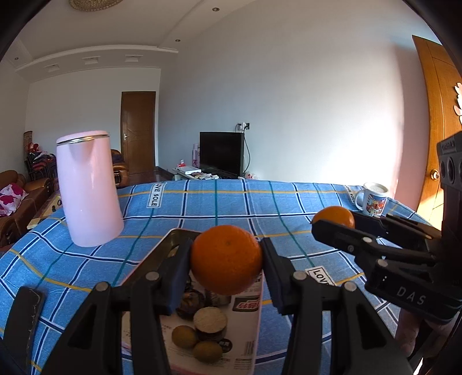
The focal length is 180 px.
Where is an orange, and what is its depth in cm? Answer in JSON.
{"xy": [225, 259], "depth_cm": 9.3}
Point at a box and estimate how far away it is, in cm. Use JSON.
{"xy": [219, 326], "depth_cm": 13.5}
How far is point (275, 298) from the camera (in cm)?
7.4
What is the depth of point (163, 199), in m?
0.43
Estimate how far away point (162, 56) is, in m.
2.70
